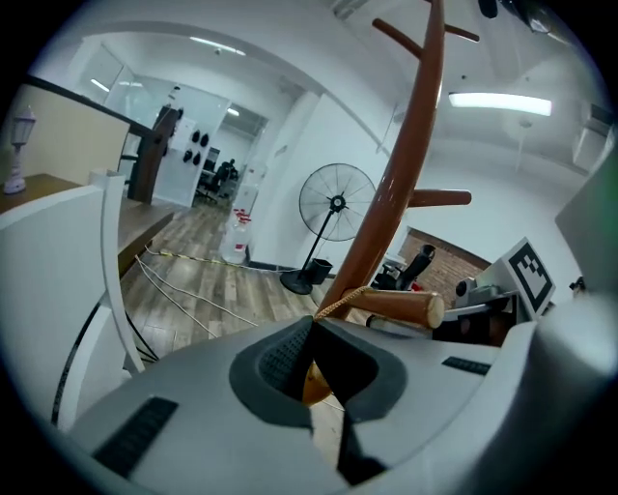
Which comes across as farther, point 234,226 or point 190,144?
point 190,144

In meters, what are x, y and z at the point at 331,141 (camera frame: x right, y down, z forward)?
(0.239, -1.175, 1.431)

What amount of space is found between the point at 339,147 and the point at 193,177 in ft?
9.387

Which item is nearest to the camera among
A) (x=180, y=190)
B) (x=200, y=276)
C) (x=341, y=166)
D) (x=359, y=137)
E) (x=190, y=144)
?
(x=200, y=276)

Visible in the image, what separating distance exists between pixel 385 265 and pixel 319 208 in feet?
4.209

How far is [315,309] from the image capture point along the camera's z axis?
1438 mm

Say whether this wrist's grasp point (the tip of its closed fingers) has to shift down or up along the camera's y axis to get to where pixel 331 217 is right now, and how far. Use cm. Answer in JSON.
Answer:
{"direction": "up", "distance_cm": 36.5}

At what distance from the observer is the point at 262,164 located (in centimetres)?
217.6

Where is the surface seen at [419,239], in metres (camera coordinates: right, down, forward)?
(2.140, -0.128, 2.473)

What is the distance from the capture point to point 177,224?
1.660m

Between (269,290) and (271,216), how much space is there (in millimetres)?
780

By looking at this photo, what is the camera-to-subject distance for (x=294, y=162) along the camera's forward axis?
1.376m

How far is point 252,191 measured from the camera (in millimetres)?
2254

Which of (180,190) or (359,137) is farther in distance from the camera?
(180,190)

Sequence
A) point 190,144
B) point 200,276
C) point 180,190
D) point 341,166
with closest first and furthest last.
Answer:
point 200,276 < point 341,166 < point 190,144 < point 180,190

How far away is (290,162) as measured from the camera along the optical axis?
53.47 inches

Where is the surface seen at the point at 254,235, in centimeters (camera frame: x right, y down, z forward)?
(-68.4, -12.7, 171.3)

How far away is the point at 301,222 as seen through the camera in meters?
1.702

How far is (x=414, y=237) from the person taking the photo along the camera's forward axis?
256.3cm

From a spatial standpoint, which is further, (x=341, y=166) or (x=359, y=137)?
(x=359, y=137)

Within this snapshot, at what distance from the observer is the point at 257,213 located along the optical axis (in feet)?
6.253

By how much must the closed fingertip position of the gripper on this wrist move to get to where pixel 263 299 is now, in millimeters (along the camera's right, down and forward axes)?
(-442, 437, 1148)

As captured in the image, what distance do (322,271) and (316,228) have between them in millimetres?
587

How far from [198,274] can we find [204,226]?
4.242ft

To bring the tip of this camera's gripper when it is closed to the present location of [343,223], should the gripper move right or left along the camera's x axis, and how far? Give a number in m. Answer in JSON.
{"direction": "right", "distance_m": 0.346}

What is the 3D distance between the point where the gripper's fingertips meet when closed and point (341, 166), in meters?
1.535

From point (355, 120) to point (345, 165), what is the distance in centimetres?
77.3
